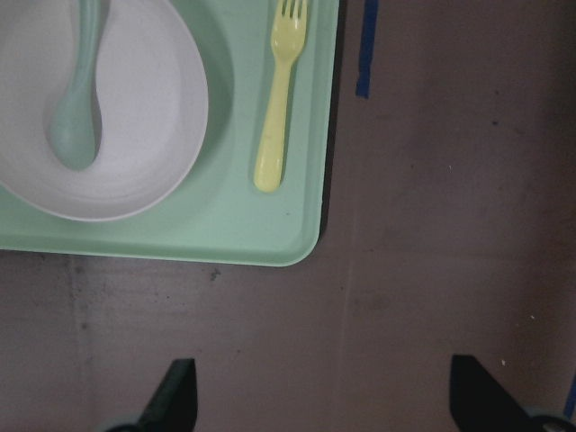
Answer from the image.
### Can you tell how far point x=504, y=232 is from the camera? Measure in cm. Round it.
36

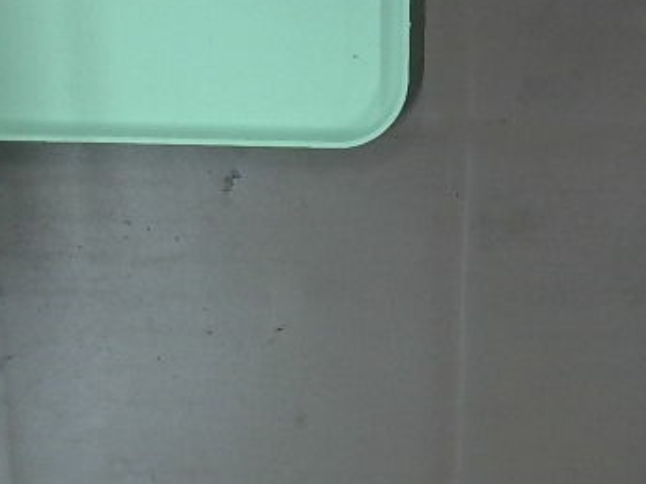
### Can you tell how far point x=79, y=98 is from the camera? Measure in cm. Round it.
46

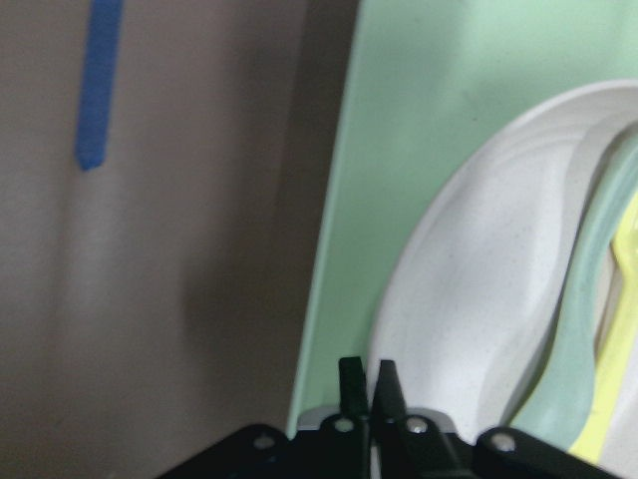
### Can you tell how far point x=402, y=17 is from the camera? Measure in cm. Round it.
21

